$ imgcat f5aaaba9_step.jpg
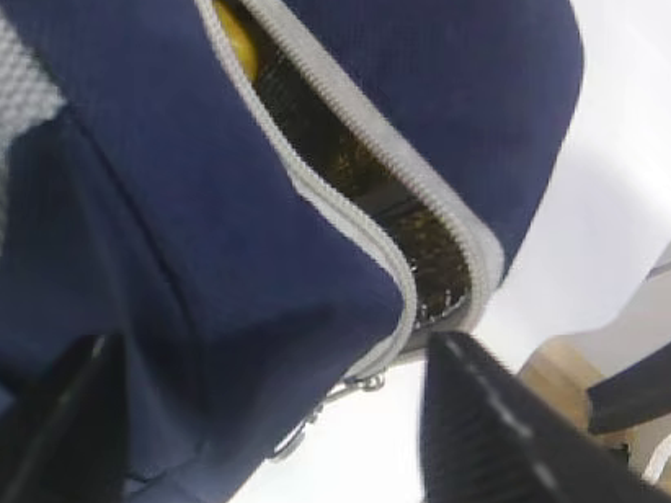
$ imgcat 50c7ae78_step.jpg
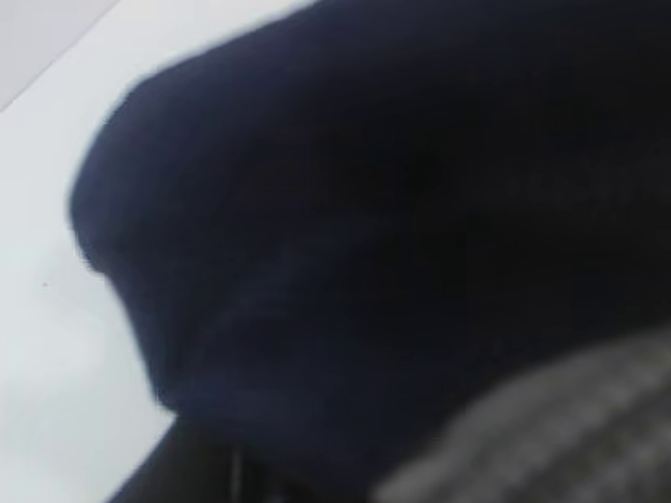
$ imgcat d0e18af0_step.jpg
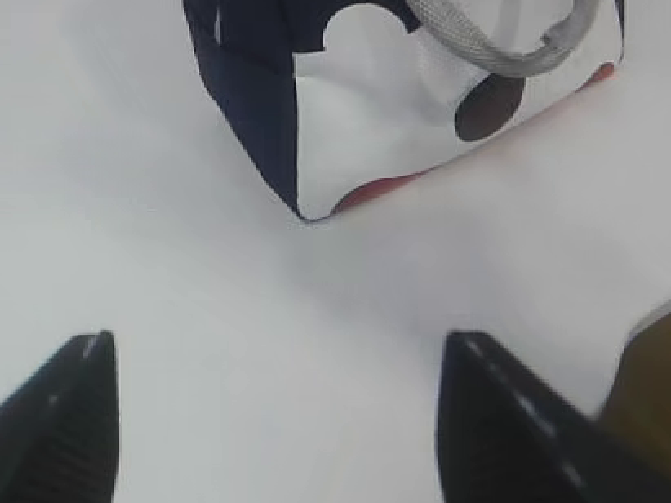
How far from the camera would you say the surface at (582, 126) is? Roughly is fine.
about 47 centimeters
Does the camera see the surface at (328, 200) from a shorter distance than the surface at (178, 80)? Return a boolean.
true
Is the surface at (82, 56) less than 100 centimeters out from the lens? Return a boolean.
true
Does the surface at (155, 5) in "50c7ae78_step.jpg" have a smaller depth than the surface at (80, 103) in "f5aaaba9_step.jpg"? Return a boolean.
false
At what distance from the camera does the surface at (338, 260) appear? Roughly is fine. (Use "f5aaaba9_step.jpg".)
about 13 centimeters
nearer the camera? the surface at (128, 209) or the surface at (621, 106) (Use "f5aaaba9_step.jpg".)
the surface at (128, 209)
